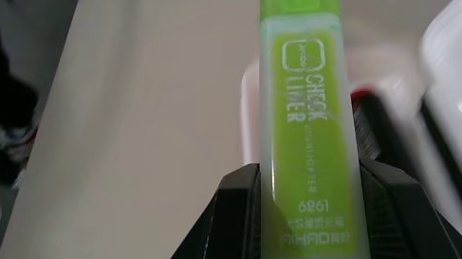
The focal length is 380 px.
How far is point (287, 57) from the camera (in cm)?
10.4
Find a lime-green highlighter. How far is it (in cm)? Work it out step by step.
Pixel: (307, 116)
Edges: (261, 118), (352, 116)
Span in pixels = sqrt((352 - 261)**2 + (118 - 116)**2) = 91 px
True span ~ 2.4 cm
Depth = focal length * true span / span in pixels = 380 * 2.4 / 91 = 10.0 cm
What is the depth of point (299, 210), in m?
0.085
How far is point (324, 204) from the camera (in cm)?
8.5
